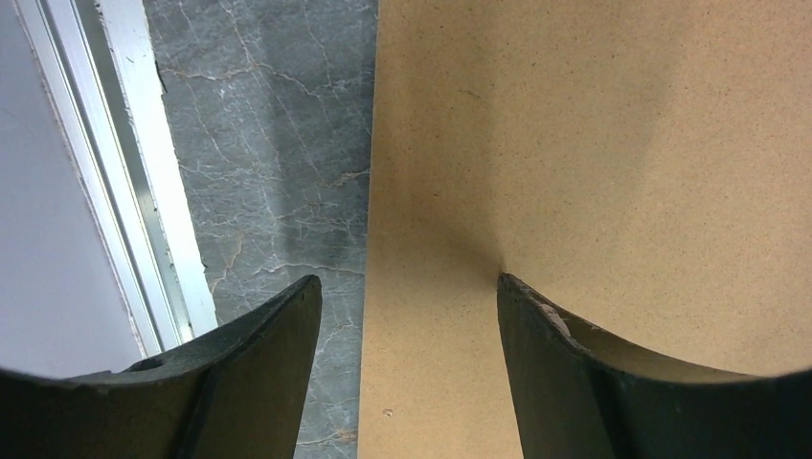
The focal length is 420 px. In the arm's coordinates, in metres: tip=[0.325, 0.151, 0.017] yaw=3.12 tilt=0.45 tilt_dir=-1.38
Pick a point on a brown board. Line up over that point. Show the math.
Brown board: pixel (593, 124)
Spot straight below the gripper: (409, 272)
Offset right in the image ~ 0.058 m
Offset up in the image ~ 0.055 m
Image right, in the arm's axes = (cos(yaw), sin(yaw)) = (cos(3.12), sin(3.12)) = (-1.000, 0.022)
Image up, in the arm's axes = (-sin(yaw), cos(yaw)) = (-0.022, -1.000)
Move = offset right * image right + offset up * image up = 0.058 * (-1.000, 0.022) + 0.055 * (-0.022, -1.000) = (-0.059, -0.054) m
New position = tip + move = (0.325, 0.151) + (-0.059, -0.054) = (0.266, 0.097) m
Distance to move = sqrt((-0.059)**2 + (-0.054)**2) = 0.080 m
Lined up before moving (within 0.02 m)? 0.080 >= 0.02, so no
